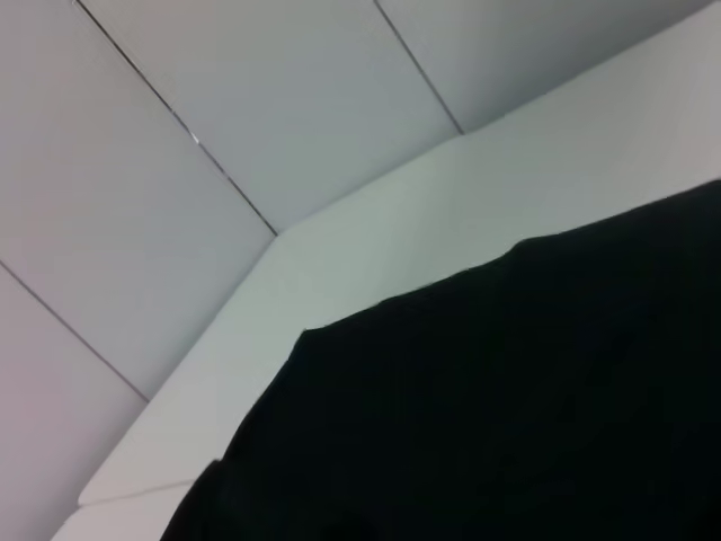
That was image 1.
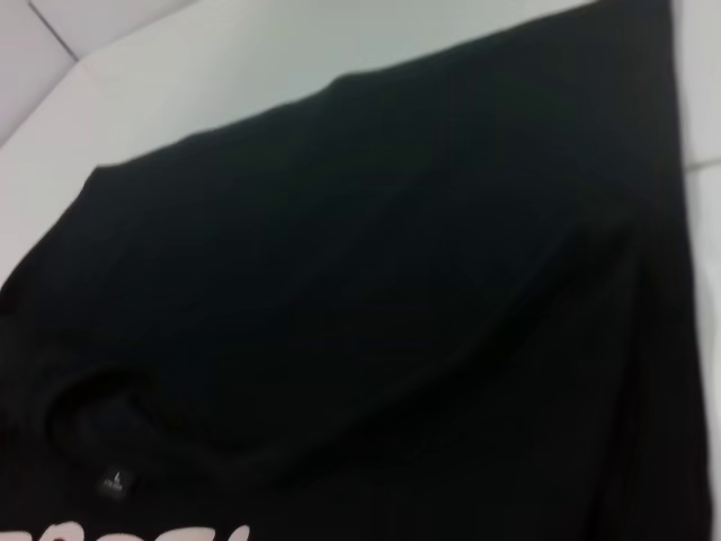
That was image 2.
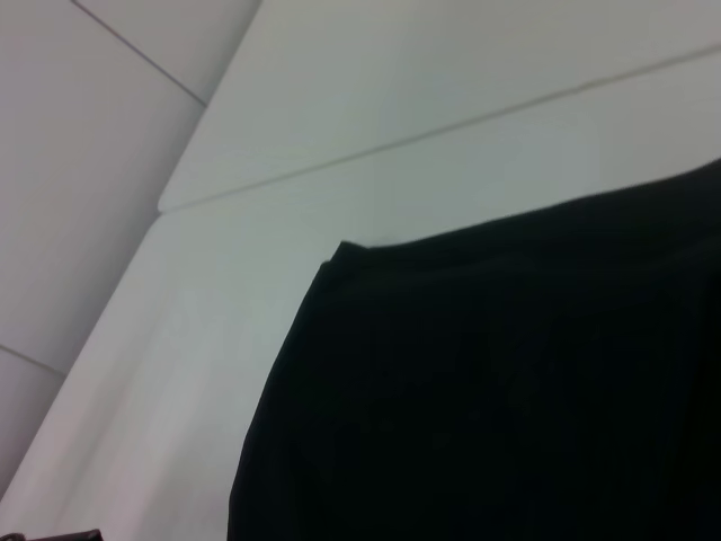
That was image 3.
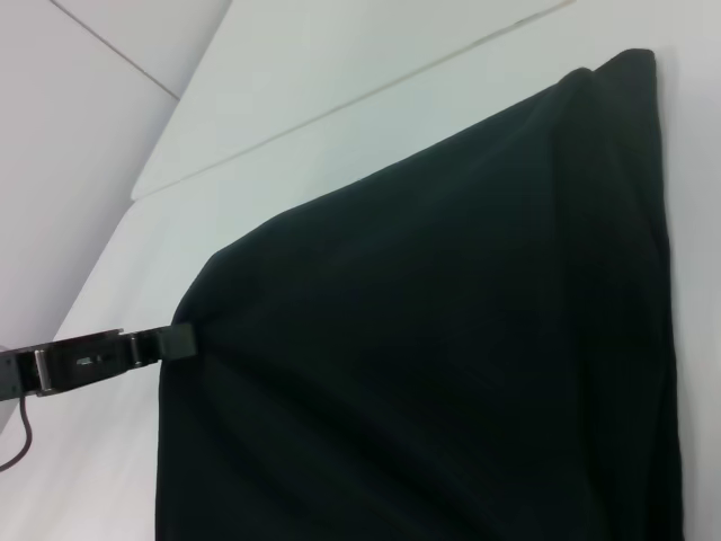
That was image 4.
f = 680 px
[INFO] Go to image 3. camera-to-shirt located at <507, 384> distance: 31.6 cm
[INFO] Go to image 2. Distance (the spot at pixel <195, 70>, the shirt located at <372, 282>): 53.8 cm
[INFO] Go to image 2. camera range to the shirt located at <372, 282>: 37.6 cm
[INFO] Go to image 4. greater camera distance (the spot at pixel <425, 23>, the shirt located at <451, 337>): the spot at pixel <425, 23>
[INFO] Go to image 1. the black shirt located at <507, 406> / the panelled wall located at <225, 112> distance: 83.9 cm
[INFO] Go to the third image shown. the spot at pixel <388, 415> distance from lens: 35.6 cm
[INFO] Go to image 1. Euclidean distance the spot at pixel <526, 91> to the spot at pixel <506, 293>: 50.6 cm
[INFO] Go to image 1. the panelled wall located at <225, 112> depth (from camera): 113.2 cm
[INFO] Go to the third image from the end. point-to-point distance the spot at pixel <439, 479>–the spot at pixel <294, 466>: 7.0 cm
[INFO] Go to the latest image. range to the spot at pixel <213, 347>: 39.9 cm
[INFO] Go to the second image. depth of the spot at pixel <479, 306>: 32.6 cm
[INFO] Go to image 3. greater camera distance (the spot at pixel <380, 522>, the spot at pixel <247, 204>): the spot at pixel <247, 204>
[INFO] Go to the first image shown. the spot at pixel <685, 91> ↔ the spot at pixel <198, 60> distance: 72.8 cm
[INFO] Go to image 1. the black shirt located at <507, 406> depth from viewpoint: 44.5 cm
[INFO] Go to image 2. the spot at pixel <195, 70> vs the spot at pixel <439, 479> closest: the spot at pixel <439, 479>
